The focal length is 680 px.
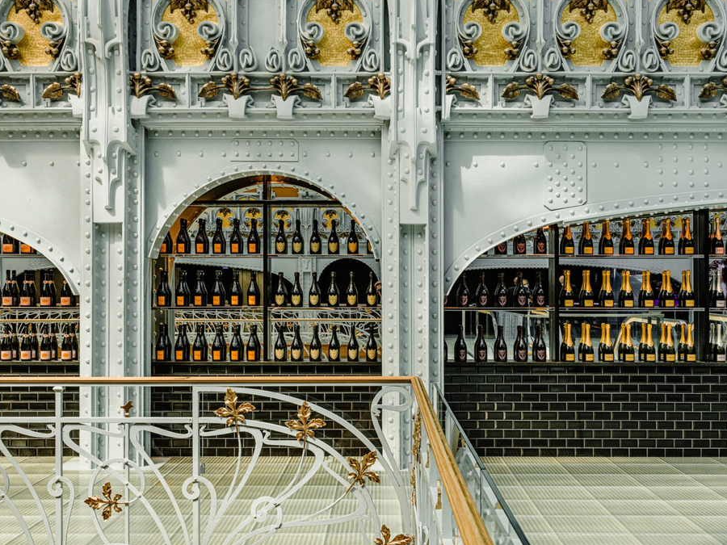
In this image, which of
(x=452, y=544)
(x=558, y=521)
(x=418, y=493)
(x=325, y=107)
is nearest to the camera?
(x=452, y=544)

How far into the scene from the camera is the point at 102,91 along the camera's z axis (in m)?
5.07

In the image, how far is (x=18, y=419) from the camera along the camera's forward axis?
320 centimetres

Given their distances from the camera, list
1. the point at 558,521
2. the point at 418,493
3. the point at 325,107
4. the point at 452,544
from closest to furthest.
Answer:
the point at 452,544 → the point at 418,493 → the point at 558,521 → the point at 325,107

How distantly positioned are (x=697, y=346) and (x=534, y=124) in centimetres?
241

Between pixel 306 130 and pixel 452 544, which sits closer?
pixel 452 544

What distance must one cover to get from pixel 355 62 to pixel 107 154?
80.2 inches

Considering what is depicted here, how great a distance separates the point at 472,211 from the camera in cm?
546

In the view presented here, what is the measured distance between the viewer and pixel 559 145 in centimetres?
548

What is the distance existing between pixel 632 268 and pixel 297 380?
409 cm

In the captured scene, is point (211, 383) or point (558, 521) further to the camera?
point (558, 521)

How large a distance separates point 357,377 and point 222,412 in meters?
0.66

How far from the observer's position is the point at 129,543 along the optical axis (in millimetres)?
3477

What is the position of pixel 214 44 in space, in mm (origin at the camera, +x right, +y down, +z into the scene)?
(-1166, -1779, 5266)

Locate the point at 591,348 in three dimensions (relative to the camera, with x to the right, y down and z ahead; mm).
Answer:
(1991, 665, 6011)

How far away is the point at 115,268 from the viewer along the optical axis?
208 inches

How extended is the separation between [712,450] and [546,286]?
6.37 feet

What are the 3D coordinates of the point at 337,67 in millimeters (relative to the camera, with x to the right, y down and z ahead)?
(-209, -1609, 5329)

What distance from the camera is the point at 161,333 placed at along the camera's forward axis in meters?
6.03

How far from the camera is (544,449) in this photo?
5.81m

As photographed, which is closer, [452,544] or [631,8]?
[452,544]

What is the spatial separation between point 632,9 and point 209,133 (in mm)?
3472

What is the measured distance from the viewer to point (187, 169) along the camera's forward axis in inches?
213
